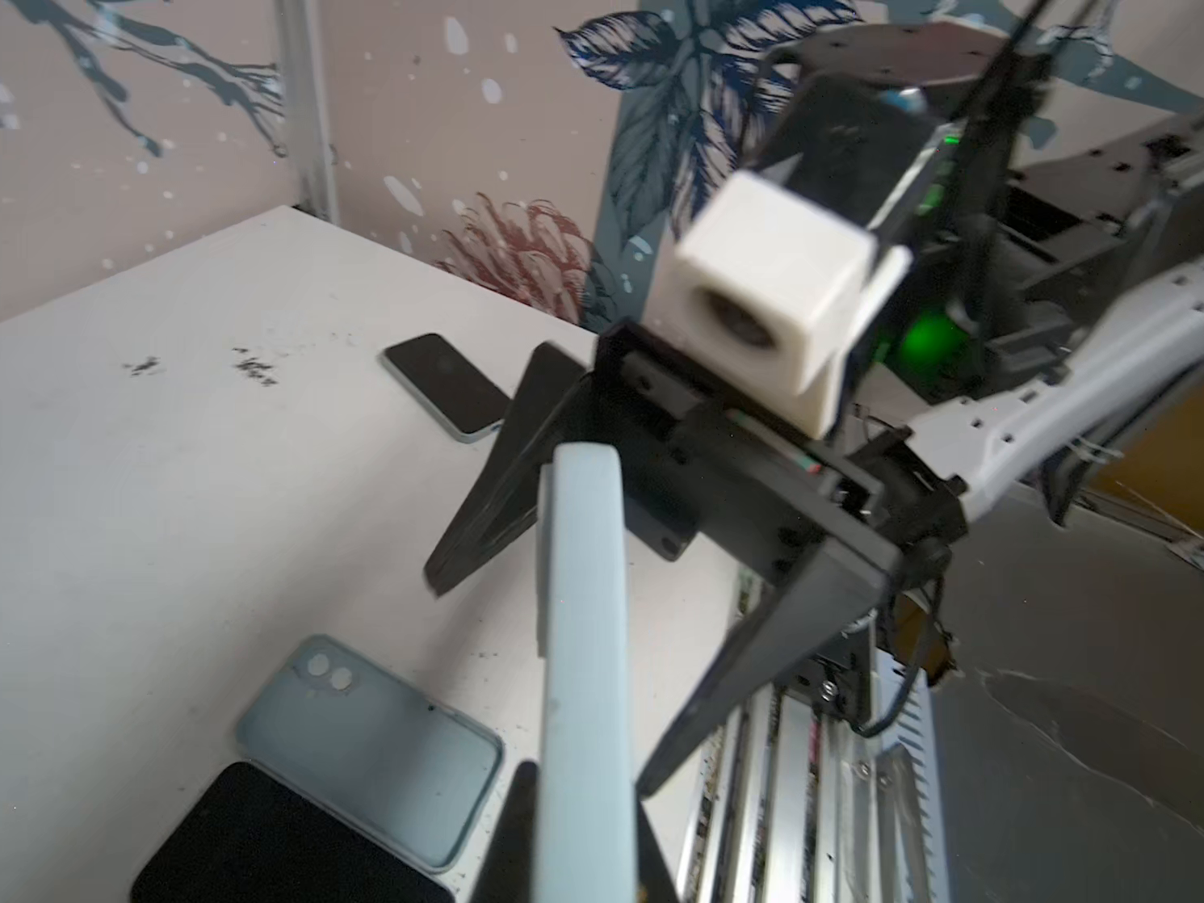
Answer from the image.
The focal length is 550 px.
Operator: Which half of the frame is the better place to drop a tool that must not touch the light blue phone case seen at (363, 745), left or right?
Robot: Right.
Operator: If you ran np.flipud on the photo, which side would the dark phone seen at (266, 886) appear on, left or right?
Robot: Left.
